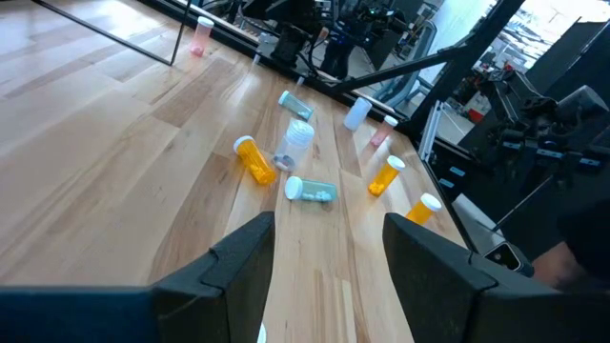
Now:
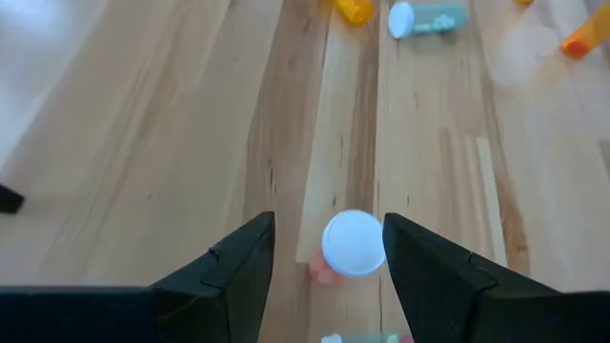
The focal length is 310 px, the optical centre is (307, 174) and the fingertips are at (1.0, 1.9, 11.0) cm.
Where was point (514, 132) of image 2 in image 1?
[368, 280]
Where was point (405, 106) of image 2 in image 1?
[291, 248]
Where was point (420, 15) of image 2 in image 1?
[307, 187]
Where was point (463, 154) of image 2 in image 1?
[331, 292]
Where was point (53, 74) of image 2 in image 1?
out of view
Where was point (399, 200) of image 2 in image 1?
[279, 323]
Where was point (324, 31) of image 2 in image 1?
[236, 184]
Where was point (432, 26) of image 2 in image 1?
[315, 196]
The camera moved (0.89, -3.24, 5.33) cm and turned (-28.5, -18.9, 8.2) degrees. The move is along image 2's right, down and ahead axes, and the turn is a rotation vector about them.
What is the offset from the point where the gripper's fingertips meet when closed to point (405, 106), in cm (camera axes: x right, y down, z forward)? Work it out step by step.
In image 1: (291, 248)
Lens distortion: small, but there's too little parallax to triangulate reliably
Estimated depth ~ 24.6 cm
Right of the camera = (x - centre x) * depth / focal length = (405 - 307) * 24.6 / 310 = 7.8 cm
Down from the camera = (y - centre y) * depth / focal length = (106 - 174) * 24.6 / 310 = -5.4 cm
Offset = (right, down, depth) - fingertips = (7.8, -5.4, 24.6) - (1.0, 1.9, 11.0) = (6.8, -7.3, 13.6) cm
If I closed now, would that point be between the fingertips? no
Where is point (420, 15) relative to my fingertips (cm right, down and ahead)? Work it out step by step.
In image 1: (307, 187)
Lens distortion: small
With the camera's turn undone = (307, 187) rotated by (28.5, 18.9, -8.2) degrees = (411, 8)
Shift in x = 411 - 420 = -9 px, too small to triangulate
Estimated depth ~ 26.0 cm
Right of the camera = (x - centre x) * depth / focal length = (420 - 307) * 26.0 / 310 = 9.5 cm
Down from the camera = (y - centre y) * depth / focal length = (15 - 174) * 26.0 / 310 = -13.3 cm
Offset = (right, down, depth) - fingertips = (9.5, -13.3, 26.0) - (1.0, 1.9, 11.0) = (8.5, -15.2, 15.0) cm
If I closed now, would that point be between the fingertips? no
